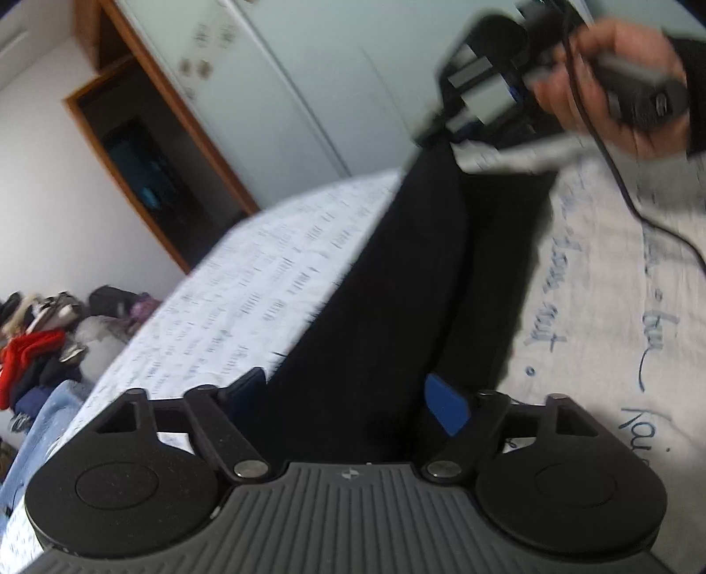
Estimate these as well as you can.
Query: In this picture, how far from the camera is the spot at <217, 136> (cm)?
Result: 129.9
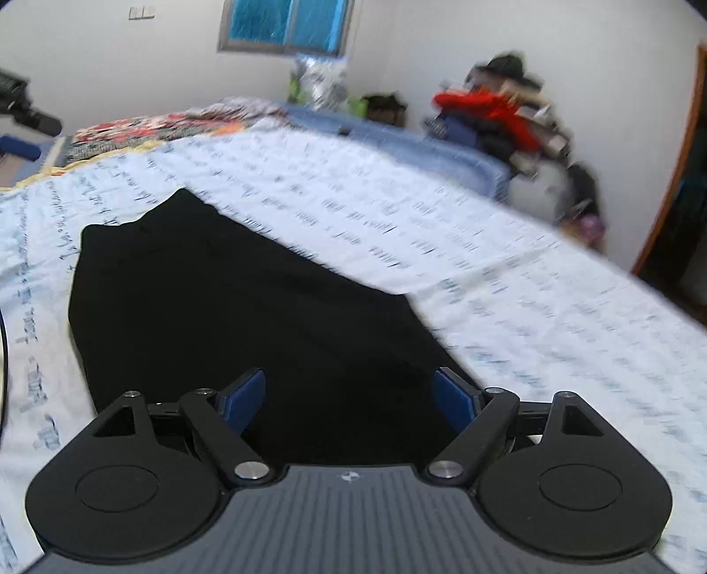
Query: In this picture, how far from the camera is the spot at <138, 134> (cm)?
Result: 95.4
